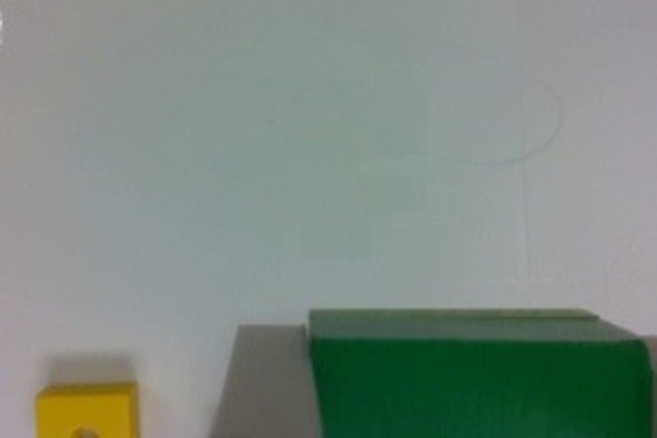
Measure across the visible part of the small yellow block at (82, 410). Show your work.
True size ≈ 5.2 cm
Edge pixels: (37, 410), (138, 410)
Size in pixels = 138 - 37 = 101 px
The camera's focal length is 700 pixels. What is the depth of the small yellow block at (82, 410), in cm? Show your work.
Depth = focal length × true size / size in pixels = 700 × 5.2 / 101 = 36.0 cm
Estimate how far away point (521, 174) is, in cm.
38.1
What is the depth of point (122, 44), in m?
0.382
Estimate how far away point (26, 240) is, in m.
0.385
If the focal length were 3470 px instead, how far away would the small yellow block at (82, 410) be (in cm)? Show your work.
Depth = focal length × true size / size in pixels = 3470 × 5.2 / 101 = 178.7 cm
